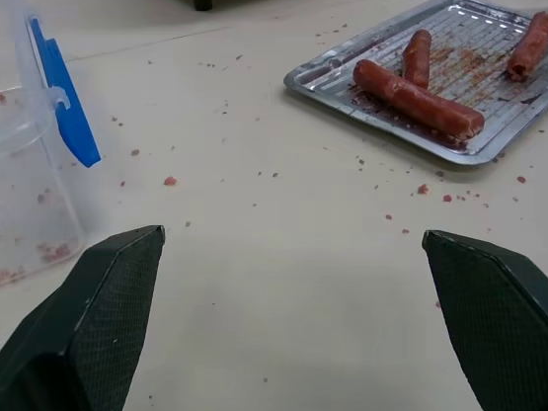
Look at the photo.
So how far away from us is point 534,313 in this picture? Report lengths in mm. I'd estimate 63mm.
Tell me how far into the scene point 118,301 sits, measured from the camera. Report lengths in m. Roughly 0.07m from the viewpoint.
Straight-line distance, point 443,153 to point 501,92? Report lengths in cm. About 9cm apart.
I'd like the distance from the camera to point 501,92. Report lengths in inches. Around 10in.
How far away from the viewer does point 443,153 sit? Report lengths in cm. 21cm.
